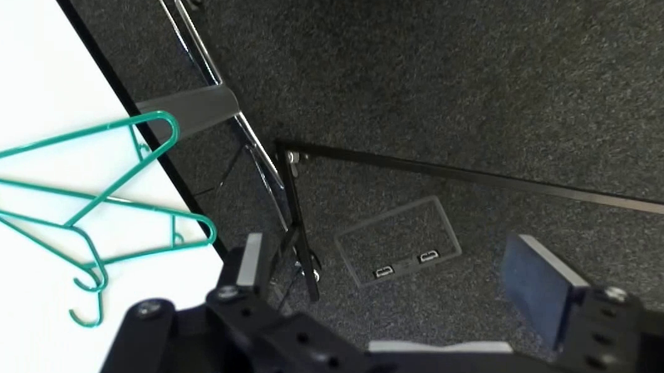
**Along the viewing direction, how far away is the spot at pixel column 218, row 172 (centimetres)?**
132.8

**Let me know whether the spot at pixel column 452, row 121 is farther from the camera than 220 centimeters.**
no

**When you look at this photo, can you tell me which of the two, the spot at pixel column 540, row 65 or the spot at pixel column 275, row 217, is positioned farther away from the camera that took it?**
spot at pixel column 275, row 217

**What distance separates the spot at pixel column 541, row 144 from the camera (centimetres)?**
117.7

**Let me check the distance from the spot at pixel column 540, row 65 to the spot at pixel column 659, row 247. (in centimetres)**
59.9

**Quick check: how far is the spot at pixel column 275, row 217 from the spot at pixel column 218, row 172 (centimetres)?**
22.9

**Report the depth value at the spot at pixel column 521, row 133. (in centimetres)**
117.5

